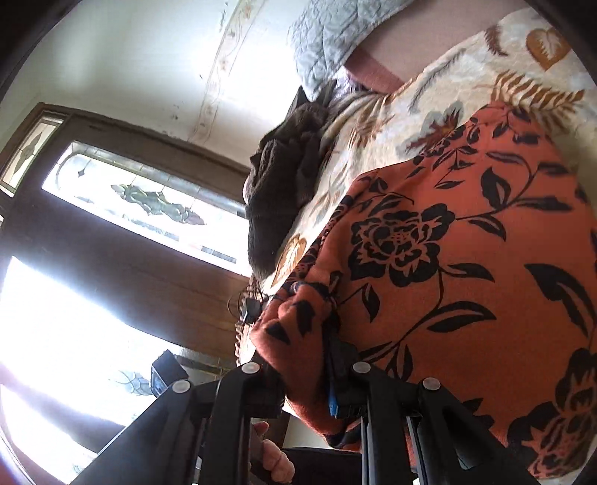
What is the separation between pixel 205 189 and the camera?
1.079 m

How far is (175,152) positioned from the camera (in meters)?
1.017

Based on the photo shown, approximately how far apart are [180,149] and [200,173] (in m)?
0.212

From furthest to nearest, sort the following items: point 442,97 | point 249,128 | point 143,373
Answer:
point 249,128
point 143,373
point 442,97

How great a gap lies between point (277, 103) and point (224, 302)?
3.138ft

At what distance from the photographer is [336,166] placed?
508 millimetres

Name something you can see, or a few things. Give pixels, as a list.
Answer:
- orange floral garment (466, 261)

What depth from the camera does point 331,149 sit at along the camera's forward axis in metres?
0.567

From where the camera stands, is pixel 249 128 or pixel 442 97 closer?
pixel 442 97

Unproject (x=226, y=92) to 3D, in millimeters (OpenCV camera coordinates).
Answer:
(-362, -808, 822)

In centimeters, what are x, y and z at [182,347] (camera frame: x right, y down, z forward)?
(-53.1, 37.3, 85.9)

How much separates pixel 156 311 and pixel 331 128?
963 millimetres

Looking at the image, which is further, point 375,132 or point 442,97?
point 375,132

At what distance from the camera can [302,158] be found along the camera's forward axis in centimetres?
60.1

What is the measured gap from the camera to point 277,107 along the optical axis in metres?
0.885

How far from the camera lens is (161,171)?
3.177ft

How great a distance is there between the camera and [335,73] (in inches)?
16.61

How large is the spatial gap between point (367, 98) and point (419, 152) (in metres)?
0.345
